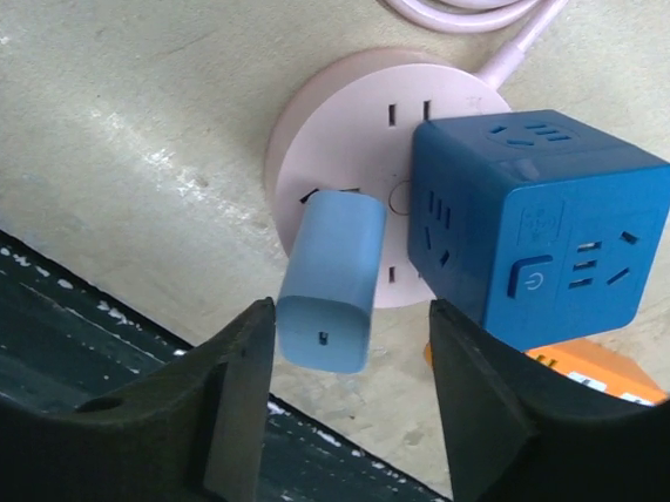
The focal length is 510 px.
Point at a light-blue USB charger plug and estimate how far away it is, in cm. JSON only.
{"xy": [331, 273], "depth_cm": 14.4}
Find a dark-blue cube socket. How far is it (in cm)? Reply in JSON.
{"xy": [542, 197], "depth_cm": 13.5}
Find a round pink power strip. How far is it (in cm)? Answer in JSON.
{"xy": [352, 115], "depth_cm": 17.2}
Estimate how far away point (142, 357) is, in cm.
22.5
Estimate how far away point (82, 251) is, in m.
0.20
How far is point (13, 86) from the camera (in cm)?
16.6
